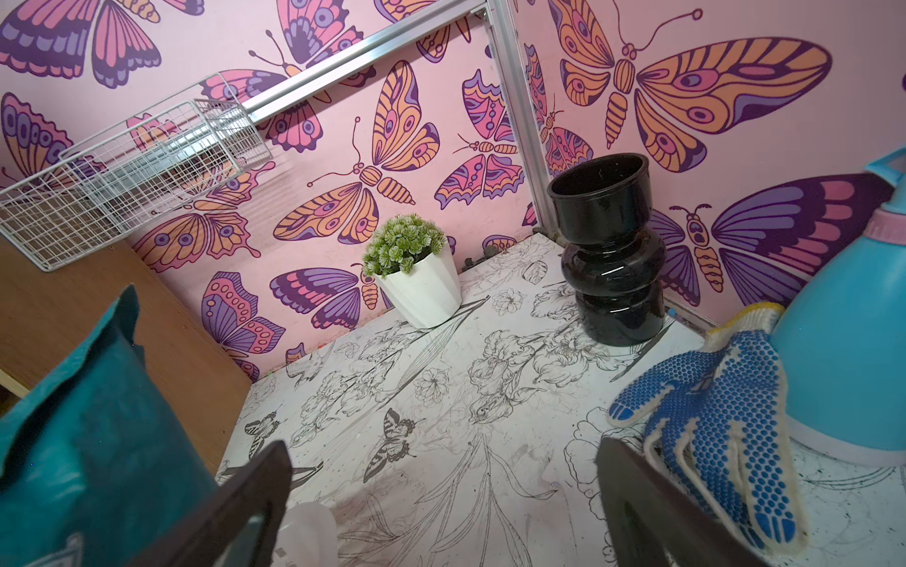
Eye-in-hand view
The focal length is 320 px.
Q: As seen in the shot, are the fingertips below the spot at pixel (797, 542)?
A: no
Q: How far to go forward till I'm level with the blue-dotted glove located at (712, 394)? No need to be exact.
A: 116 millimetres
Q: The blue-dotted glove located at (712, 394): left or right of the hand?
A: right
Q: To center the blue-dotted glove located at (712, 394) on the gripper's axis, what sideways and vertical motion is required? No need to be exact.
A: 200 millimetres to the right; 92 millimetres down
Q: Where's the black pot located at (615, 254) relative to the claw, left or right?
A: right
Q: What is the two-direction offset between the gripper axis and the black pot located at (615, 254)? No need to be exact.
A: 171 millimetres to the right; 37 millimetres down
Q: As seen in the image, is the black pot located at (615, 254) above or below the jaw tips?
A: above
